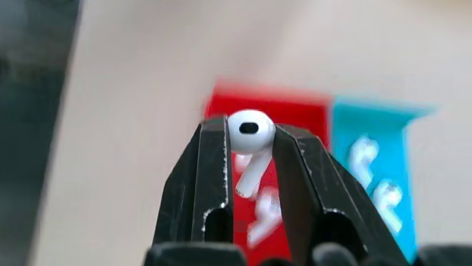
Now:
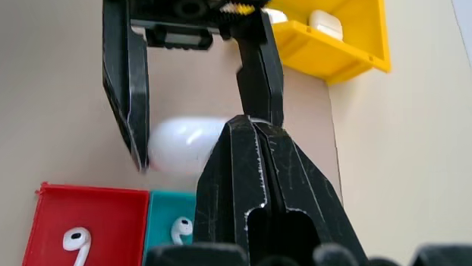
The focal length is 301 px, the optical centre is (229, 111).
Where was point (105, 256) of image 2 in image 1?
hidden
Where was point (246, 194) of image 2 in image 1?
on the gripper
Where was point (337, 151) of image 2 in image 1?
out of view
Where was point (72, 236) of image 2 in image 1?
hidden
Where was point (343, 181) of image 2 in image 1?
out of view
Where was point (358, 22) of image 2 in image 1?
out of view
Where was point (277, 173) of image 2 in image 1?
on the gripper
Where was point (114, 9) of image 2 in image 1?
moved
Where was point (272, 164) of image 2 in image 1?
on the gripper
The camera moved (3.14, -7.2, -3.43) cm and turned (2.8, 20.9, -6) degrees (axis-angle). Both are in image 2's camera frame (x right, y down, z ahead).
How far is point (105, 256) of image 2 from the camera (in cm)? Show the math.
Same point in image 1: hidden, so can't triangulate
Depth by eye ≈ 21.8 cm
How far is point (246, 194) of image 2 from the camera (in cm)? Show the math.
Same point in image 1: it moves with the camera, so can't triangulate
Depth by eye ≈ 6.0 cm
